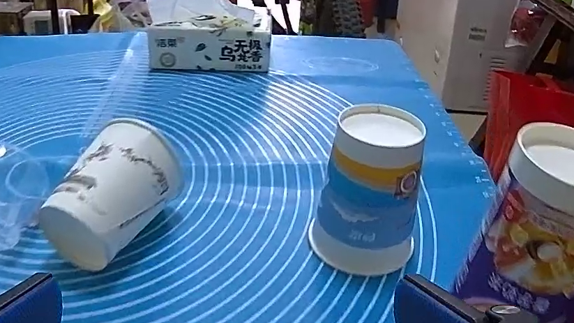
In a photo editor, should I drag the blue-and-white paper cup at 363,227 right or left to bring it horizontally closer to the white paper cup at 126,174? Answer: left
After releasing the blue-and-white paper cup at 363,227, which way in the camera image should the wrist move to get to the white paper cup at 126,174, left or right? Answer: left
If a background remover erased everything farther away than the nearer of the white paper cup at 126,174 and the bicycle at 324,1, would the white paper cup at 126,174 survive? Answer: yes
